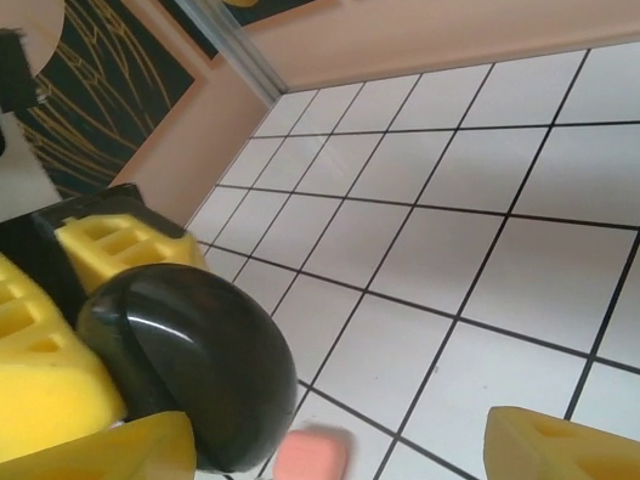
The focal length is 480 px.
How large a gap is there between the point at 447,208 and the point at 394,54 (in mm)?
313

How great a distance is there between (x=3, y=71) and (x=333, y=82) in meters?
0.647

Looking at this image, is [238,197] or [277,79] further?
[277,79]

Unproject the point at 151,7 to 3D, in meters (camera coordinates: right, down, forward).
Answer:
(-0.258, -0.354, 0.746)

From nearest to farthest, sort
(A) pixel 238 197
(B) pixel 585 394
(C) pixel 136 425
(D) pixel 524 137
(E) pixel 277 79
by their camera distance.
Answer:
(C) pixel 136 425 → (B) pixel 585 394 → (D) pixel 524 137 → (A) pixel 238 197 → (E) pixel 277 79

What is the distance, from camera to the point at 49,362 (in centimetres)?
9.3

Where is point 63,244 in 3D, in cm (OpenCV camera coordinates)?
(-7.3, 0.1, 13.7)

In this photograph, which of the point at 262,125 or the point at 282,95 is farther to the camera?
the point at 282,95

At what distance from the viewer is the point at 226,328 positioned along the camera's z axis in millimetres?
93

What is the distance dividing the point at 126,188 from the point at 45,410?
0.107 metres

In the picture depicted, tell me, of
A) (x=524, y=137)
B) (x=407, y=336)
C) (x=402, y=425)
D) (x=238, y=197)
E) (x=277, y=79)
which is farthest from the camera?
(x=277, y=79)

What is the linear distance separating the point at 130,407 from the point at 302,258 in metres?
0.433

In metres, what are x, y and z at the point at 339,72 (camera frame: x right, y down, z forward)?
(0.031, -0.263, 0.762)

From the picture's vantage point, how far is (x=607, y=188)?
1.170 ft

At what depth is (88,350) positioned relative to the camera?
3.78 inches

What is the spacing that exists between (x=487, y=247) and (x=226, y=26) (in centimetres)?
61.6

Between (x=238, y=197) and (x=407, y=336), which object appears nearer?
(x=407, y=336)

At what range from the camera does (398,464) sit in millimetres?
325

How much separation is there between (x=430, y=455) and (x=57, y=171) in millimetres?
637

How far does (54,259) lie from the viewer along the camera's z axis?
0.489 ft

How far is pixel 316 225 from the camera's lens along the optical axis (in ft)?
1.810

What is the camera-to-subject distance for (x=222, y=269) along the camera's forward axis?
2.020 ft

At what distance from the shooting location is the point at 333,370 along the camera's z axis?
1.349 feet
